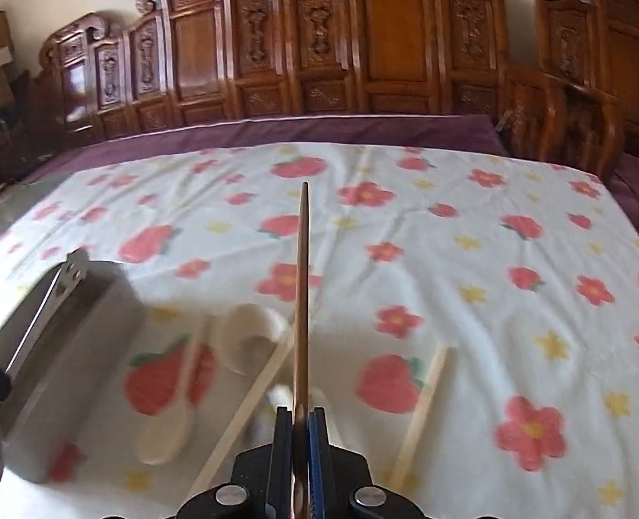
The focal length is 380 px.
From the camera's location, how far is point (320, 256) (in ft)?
1.253

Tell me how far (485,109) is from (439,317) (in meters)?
1.023

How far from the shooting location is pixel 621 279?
1.048ft

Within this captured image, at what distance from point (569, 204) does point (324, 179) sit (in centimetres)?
34.2

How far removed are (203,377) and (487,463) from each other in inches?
8.38

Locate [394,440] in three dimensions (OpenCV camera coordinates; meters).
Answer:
(0.049, 0.112, 0.219)

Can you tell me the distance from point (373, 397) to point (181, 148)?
3.544 feet

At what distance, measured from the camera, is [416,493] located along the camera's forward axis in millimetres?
189

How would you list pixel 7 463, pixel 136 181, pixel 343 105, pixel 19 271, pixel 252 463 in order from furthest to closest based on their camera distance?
pixel 343 105 → pixel 136 181 → pixel 19 271 → pixel 7 463 → pixel 252 463

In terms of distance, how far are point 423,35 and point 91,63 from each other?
1372 millimetres

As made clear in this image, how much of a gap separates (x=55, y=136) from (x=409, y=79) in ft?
5.478

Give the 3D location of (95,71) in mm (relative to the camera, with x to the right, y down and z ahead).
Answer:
(-967, -895, 1362)

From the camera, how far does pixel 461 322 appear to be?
294 mm

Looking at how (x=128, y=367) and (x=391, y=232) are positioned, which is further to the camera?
(x=391, y=232)

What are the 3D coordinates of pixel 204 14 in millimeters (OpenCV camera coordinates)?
(-397, -925, 1165)

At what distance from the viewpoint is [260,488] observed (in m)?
0.077

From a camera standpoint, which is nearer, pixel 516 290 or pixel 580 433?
pixel 580 433

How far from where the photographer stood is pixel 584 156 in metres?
0.676

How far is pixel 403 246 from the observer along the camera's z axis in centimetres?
38.2

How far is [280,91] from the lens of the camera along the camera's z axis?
1.227 meters

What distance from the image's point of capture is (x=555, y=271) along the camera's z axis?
33.6cm

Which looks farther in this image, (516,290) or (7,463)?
(516,290)

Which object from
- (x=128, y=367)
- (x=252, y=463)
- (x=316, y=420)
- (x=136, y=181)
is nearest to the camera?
(x=252, y=463)
